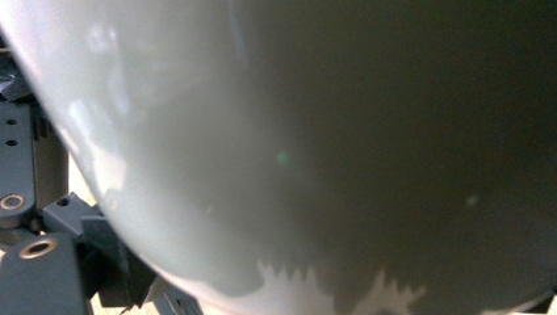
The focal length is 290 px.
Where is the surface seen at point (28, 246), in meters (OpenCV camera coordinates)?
(-0.054, 0.019, 0.062)

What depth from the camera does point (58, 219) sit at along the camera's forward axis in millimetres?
84

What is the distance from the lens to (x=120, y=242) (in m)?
0.068

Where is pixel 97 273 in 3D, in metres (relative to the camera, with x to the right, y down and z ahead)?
(-0.043, 0.028, 0.068)

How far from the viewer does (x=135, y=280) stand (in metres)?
0.072

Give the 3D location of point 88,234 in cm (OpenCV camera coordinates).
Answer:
(-4.5, 1.8, 6.7)

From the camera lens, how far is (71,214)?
86 mm

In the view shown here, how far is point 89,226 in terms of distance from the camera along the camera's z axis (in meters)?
0.066

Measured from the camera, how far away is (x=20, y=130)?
94mm

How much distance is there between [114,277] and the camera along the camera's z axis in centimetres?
7.0

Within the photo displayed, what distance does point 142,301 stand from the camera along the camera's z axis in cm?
7.5

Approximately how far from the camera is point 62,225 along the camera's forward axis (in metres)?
0.084
